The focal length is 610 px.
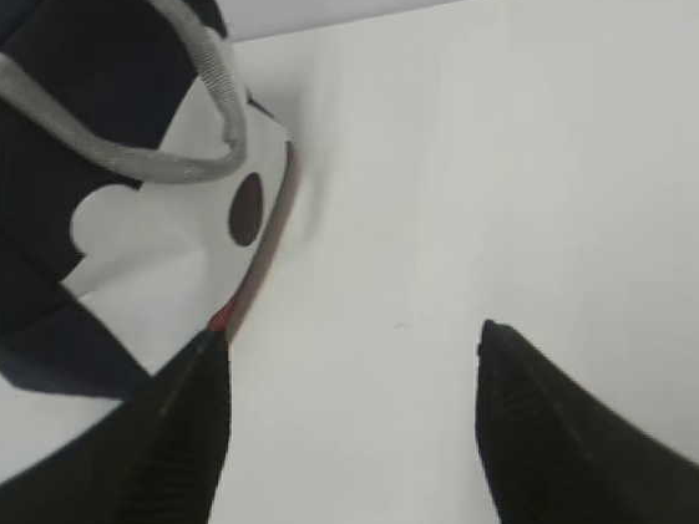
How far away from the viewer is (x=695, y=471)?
0.073 m

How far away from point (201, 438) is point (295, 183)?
392 millimetres

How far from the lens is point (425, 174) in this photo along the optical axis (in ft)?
1.432

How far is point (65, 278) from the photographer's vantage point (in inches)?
12.52

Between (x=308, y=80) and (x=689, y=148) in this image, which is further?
(x=308, y=80)

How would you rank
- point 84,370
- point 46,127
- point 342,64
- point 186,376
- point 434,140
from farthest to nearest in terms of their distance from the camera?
point 342,64 → point 434,140 → point 84,370 → point 46,127 → point 186,376

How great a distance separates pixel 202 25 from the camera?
0.369m

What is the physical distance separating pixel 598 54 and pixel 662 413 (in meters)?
0.280

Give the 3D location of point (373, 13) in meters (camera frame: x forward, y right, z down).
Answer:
(0.585, 0.023, -0.241)

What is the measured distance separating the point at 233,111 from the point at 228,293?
11.6 cm

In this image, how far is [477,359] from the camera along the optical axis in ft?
1.068

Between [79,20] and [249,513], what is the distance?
269mm

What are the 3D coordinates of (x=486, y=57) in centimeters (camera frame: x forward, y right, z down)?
(49.2, 11.2, -16.6)

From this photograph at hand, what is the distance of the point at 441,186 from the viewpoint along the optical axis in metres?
0.424

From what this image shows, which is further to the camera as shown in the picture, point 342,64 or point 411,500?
point 342,64

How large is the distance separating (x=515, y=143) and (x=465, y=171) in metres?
0.039

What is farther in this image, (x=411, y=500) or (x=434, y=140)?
(x=434, y=140)

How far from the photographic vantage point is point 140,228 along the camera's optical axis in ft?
1.095

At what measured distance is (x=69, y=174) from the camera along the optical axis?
0.298m

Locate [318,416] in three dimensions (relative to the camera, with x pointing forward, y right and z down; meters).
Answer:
(0.348, -0.017, 0.087)

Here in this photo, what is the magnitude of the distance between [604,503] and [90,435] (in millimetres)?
63

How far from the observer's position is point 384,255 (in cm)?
40.4

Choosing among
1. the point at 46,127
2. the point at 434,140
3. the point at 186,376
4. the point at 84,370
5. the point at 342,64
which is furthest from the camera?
the point at 342,64
